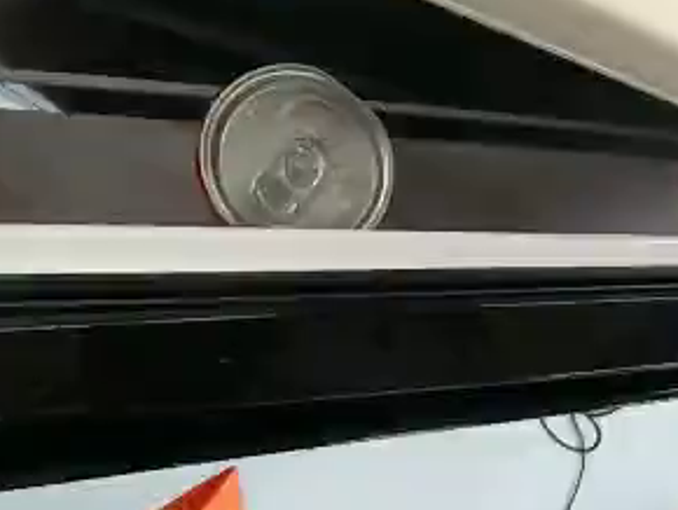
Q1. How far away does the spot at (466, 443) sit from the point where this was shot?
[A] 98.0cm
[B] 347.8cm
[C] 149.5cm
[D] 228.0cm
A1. [A] 98.0cm

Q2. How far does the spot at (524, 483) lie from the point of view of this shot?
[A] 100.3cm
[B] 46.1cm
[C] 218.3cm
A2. [A] 100.3cm

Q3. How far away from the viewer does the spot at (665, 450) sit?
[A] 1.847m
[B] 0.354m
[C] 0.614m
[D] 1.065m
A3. [D] 1.065m

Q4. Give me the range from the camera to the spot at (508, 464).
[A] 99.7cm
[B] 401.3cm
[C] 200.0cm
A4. [A] 99.7cm

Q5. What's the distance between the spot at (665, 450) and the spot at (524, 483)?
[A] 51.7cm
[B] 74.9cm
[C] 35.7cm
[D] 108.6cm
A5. [C] 35.7cm

